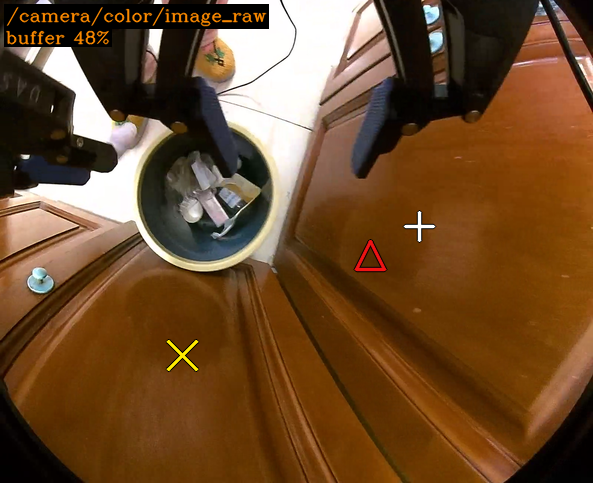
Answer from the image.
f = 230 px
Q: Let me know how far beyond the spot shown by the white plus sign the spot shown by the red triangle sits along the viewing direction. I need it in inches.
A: Just about 2.3 in.
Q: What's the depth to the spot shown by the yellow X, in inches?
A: It's about 6.9 in away.
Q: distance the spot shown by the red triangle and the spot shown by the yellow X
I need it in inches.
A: 8.4 in or so.
